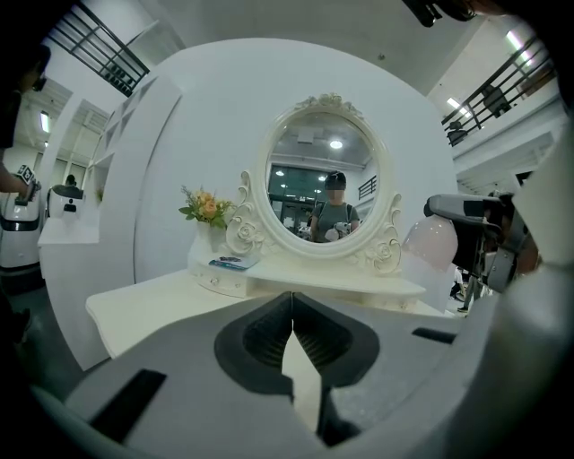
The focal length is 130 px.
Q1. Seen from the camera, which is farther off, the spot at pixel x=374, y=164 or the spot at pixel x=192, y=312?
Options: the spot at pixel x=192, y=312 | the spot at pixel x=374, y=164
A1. the spot at pixel x=374, y=164

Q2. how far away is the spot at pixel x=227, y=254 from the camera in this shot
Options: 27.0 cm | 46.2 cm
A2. 46.2 cm

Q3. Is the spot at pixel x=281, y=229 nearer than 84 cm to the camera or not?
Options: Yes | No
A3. Yes

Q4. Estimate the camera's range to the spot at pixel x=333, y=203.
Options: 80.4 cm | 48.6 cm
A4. 48.6 cm

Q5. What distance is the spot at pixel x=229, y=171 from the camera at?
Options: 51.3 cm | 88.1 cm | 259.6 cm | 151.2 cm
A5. 51.3 cm

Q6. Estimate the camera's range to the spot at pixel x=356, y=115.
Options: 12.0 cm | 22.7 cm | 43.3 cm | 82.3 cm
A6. 43.3 cm

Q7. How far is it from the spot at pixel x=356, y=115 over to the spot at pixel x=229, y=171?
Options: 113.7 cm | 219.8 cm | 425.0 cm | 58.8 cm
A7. 58.8 cm

